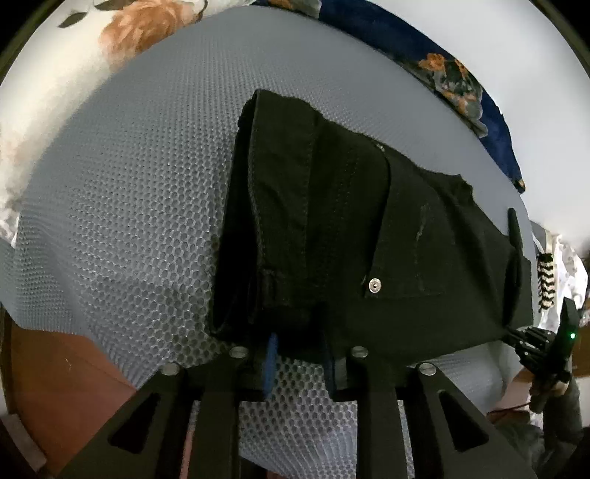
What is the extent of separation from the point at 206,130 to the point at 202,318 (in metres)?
0.14

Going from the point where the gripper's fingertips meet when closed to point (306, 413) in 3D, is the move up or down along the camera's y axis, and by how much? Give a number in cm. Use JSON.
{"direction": "down", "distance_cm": 7.3}

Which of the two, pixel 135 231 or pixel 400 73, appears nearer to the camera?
pixel 135 231

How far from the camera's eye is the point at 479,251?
207mm

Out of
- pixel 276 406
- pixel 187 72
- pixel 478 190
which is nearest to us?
pixel 276 406

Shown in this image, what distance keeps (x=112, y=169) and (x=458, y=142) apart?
0.54 metres

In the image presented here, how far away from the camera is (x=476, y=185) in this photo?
0.32m

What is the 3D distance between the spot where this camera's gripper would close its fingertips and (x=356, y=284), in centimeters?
4.0

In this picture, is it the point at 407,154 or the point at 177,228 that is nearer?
the point at 177,228

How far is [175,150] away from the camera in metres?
0.14

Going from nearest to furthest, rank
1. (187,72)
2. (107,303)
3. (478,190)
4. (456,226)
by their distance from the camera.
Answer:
(107,303) → (187,72) → (456,226) → (478,190)

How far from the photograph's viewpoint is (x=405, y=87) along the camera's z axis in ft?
1.06

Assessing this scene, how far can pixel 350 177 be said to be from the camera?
14.3cm

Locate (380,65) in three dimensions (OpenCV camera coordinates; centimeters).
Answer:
(16.8, -36.6, 31.8)

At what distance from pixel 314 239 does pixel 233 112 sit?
0.445 ft

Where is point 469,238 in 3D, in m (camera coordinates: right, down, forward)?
(0.204, -0.013, 0.211)

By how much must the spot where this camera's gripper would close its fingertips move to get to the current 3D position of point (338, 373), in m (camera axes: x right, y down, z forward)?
(0.015, 0.009, -0.060)

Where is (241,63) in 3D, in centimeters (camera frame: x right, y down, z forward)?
(-6.2, -21.2, 19.1)

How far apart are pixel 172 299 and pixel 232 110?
0.529 ft

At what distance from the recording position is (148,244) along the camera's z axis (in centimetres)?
11.8

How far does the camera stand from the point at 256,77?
0.625 ft

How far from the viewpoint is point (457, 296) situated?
0.603ft

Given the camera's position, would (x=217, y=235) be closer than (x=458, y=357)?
Yes

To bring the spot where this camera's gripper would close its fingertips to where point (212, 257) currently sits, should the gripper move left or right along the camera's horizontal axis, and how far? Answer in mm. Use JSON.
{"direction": "left", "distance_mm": 50}

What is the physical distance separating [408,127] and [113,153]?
1.145ft

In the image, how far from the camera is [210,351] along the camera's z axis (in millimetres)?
114

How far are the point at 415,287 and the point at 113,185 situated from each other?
23.6 cm
